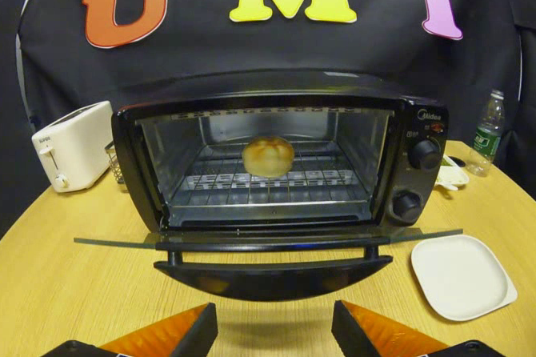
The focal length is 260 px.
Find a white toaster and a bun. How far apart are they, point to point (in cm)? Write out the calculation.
White toaster: at (72, 140), depth ≈ 33.1 cm
Bun: at (268, 154), depth ≈ 30.1 cm
Difference across the image ≈ 36.1 cm
Depth difference = 33.1 − 30.1 = 3.0 cm
Total distance = √(difference across the image² + depth difference²) = √(36.1² + 3.0²) = 36.2 cm
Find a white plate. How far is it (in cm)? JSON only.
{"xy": [466, 284], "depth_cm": 21.1}
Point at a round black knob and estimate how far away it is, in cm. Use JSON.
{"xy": [424, 152], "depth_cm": 20.6}
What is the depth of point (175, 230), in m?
0.275
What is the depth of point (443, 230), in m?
0.289
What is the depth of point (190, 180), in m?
0.329
